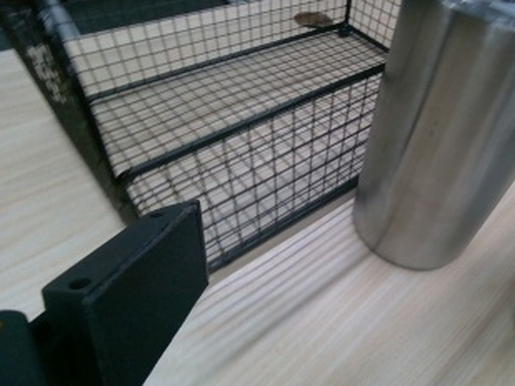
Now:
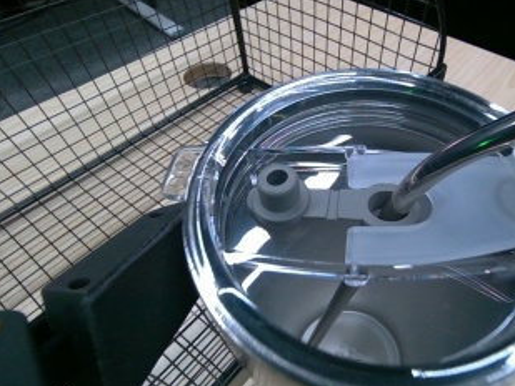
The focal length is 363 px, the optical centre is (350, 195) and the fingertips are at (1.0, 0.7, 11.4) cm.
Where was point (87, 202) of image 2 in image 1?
[197, 86]
